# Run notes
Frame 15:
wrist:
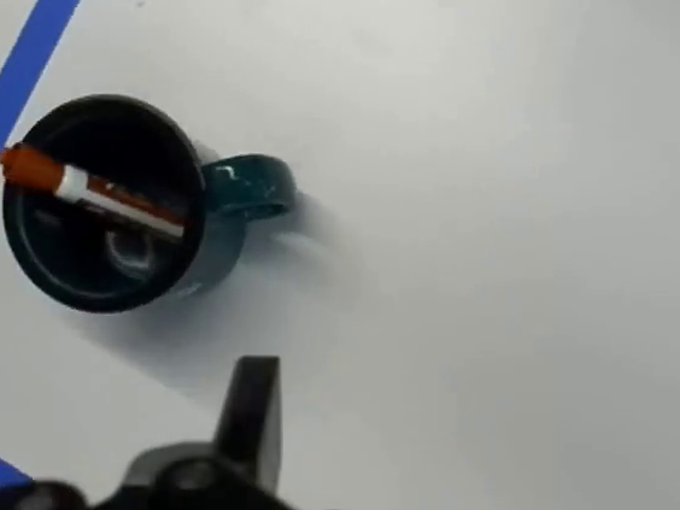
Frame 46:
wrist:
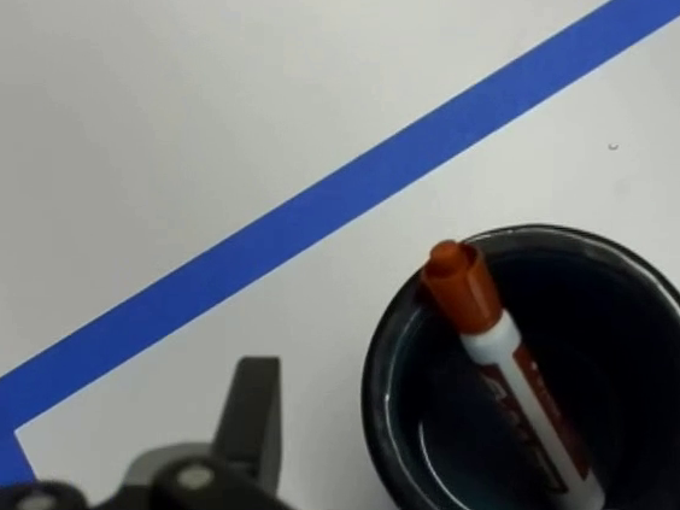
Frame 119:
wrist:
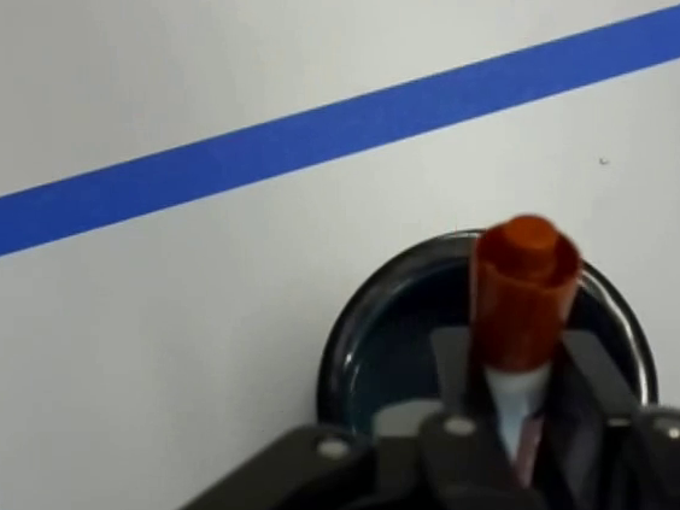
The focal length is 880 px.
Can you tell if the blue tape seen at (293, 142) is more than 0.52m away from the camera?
no
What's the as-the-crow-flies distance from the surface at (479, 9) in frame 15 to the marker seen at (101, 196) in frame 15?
0.227m
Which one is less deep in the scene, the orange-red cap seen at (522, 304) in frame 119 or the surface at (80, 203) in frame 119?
the orange-red cap seen at (522, 304) in frame 119
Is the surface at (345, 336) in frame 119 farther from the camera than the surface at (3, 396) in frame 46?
no
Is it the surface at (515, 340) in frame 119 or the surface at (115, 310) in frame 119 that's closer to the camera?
the surface at (515, 340) in frame 119
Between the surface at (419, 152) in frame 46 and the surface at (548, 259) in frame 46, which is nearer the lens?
the surface at (548, 259) in frame 46
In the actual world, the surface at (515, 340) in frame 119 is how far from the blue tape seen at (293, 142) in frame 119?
0.230m
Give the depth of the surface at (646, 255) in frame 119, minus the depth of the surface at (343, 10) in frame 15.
-0.132m
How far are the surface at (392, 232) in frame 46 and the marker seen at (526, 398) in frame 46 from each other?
0.119m
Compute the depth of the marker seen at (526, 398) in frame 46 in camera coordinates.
0.275m
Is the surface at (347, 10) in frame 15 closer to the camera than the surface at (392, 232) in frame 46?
no
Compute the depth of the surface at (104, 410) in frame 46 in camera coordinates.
0.363m
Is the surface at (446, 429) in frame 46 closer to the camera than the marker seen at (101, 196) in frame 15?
yes
